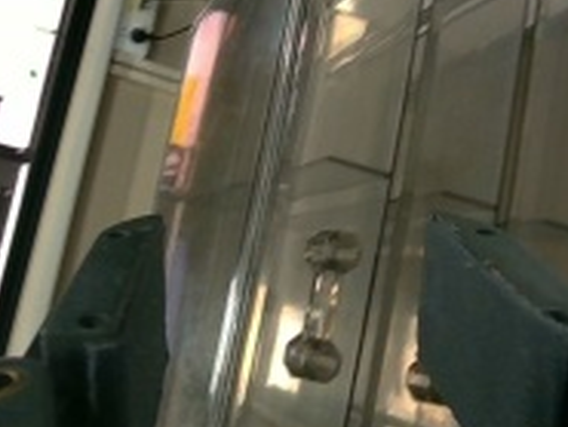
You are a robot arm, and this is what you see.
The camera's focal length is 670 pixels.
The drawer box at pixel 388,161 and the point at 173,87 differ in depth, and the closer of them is the drawer box at pixel 388,161.
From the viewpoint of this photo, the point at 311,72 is 16.5 cm away.
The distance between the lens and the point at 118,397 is 7.1 cm.
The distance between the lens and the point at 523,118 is 18.8 cm.
